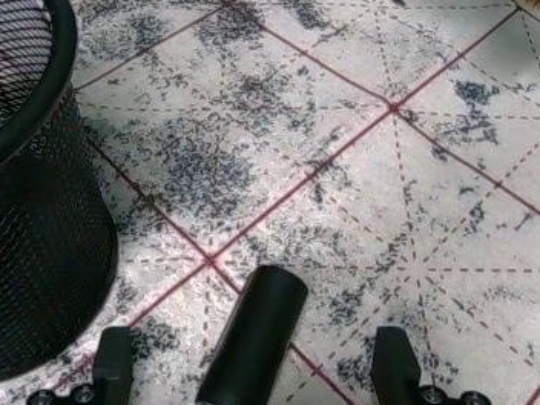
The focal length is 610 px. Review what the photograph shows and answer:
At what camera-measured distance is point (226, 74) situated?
255mm

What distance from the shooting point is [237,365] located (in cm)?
17.1

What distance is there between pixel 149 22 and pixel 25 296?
160 mm

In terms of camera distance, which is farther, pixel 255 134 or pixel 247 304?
pixel 255 134

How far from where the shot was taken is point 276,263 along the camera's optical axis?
0.207 metres

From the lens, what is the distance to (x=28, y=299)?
15.7 centimetres

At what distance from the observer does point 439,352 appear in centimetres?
19.4

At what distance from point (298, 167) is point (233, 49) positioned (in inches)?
2.77

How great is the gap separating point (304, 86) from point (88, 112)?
0.090 m

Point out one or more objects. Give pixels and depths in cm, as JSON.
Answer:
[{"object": "marker", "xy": [258, 324], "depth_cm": 17.8}]

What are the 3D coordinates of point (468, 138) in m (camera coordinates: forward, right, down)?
(0.243, 0.078, -0.025)

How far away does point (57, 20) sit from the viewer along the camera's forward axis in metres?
0.129

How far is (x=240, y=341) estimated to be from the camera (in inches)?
6.90

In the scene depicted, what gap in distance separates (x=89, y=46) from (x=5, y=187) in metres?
0.155

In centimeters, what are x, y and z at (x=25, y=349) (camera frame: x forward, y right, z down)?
(17.2, -7.1, 4.2)

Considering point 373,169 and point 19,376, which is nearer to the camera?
point 19,376

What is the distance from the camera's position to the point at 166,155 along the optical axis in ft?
0.752

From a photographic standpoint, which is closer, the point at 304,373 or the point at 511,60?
the point at 304,373
